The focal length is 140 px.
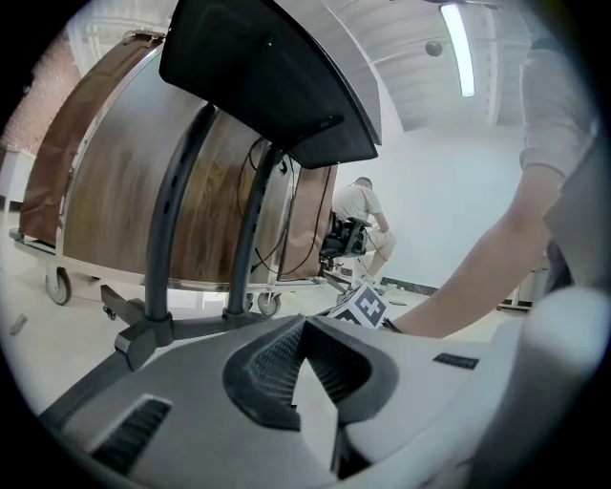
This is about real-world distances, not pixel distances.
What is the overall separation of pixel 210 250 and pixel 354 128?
51.5 centimetres

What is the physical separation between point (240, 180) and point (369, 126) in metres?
0.739

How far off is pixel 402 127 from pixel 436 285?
9.645ft

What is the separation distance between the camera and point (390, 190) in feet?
7.353

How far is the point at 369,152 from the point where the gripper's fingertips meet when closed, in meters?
0.406

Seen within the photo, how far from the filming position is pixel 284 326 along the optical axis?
91 mm

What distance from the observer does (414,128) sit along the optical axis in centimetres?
197.5

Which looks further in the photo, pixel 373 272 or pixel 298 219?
pixel 373 272

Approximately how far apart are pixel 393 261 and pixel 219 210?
2.406m

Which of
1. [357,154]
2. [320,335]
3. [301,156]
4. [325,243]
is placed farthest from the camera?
[325,243]

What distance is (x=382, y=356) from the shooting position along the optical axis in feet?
0.172

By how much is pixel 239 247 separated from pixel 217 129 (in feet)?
1.294

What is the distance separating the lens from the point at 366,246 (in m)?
1.308

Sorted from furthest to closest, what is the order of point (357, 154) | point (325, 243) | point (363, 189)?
point (363, 189)
point (325, 243)
point (357, 154)

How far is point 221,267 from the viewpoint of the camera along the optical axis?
1.415ft

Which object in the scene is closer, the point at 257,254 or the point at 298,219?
the point at 257,254

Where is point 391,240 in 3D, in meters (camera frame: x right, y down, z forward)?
(0.892, -0.029, 1.356)

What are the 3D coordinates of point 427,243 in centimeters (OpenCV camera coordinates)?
(186.4, 0.2, 181.9)

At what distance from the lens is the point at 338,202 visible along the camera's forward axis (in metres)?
1.276

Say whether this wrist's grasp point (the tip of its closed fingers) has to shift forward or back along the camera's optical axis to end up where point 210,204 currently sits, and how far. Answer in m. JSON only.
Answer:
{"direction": "forward", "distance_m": 0.276}

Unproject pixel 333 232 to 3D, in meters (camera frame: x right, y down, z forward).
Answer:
(0.230, -0.085, 1.159)

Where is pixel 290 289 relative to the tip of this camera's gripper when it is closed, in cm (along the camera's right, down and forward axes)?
(-7.2, 14.9, 49.0)

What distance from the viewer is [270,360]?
66mm

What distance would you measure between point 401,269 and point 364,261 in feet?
3.385

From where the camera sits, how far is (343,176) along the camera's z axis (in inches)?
112.23

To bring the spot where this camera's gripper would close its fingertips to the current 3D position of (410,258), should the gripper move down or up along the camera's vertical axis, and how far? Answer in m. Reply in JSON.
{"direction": "down", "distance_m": 0.187}

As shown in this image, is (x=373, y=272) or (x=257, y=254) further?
(x=373, y=272)
